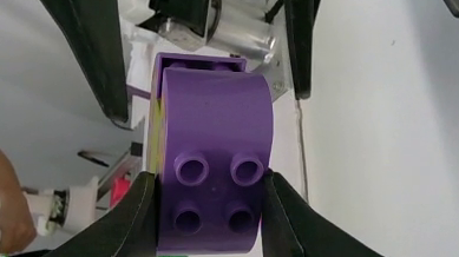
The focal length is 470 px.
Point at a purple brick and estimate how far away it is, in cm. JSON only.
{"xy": [214, 133], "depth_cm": 13.2}
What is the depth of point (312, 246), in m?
0.086
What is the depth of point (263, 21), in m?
0.556
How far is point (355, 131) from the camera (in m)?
0.409
